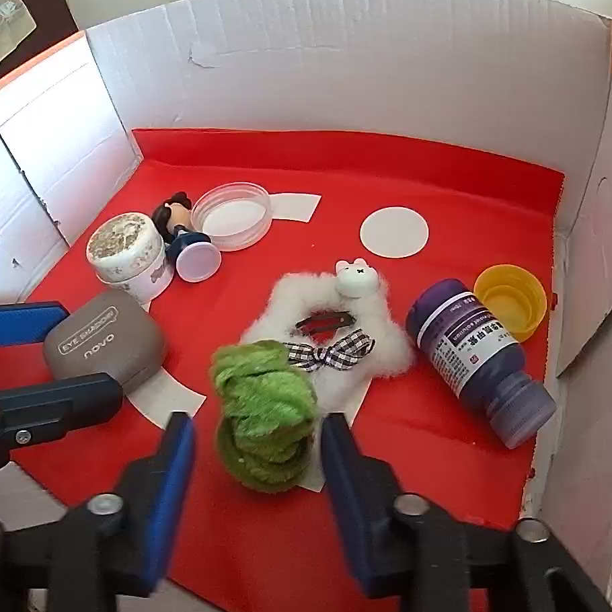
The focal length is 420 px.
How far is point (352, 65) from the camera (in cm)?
15.9
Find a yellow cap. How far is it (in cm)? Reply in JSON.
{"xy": [510, 301], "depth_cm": 13.9}
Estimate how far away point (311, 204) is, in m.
0.204
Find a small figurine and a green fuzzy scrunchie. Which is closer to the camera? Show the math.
Small figurine: at (184, 234), depth ~ 18.4 cm
Green fuzzy scrunchie: at (263, 413), depth ~ 10.7 cm
Compare the depths: 10.7 < 18.4
Closer: green fuzzy scrunchie
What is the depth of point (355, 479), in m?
0.086
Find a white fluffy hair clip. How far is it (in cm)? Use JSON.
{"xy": [329, 321], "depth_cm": 15.1}
